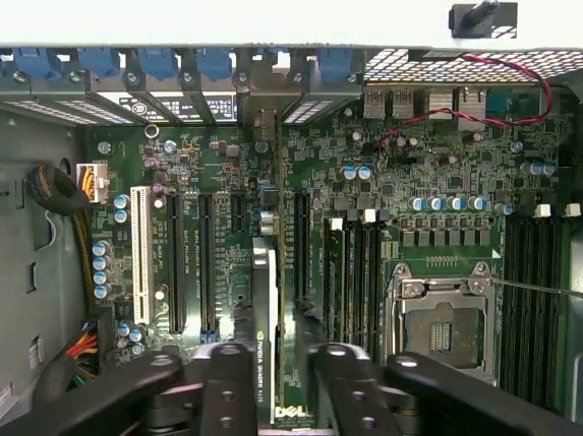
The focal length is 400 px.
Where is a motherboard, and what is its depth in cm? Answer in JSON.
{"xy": [335, 223], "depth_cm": 25.0}
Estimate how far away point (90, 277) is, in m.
0.26
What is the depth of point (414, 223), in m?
0.27
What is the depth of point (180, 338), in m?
0.27
